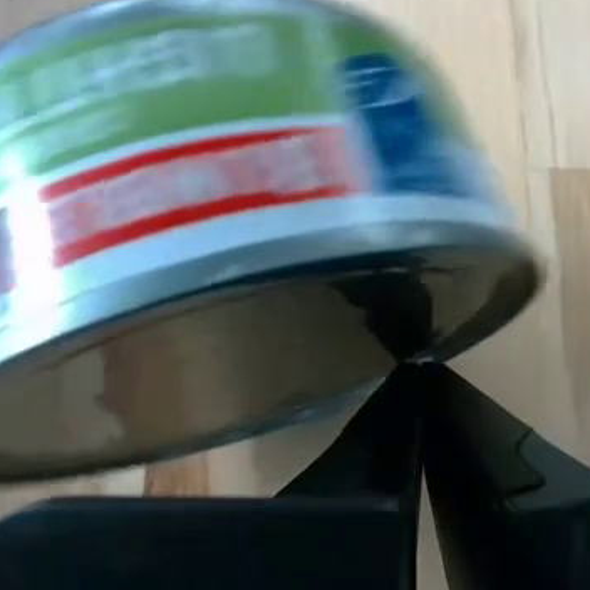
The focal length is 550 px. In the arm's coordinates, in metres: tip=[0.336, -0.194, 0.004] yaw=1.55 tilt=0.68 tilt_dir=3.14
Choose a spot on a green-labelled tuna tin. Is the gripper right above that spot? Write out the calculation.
Green-labelled tuna tin: at (201, 230)
Spot straight below the gripper: (426, 389)
Error right in the picture ≈ -0.023 m
Error up in the picture ≈ 0.002 m
Picture right, in the arm's axes = (cos(yaw), sin(yaw)) = (cos(1.55), sin(1.55)) = (0.021, 1.000)
Picture up, in the arm's axes = (-sin(yaw), cos(yaw)) = (-1.000, 0.021)
Move = error right · picture right + error up · picture up = -0.023 · (0.021, 1.000) + 0.002 · (-1.000, 0.021) = (-0.002, -0.023) m
New position = tip + move = (0.336, -0.194) + (-0.002, -0.023) = (0.334, -0.217) m
Distance to move = √((-0.002)² + (-0.023)²) = 0.023 m
Lined up (within 0.02 m)? 0.023 ≥ 0.02, so no
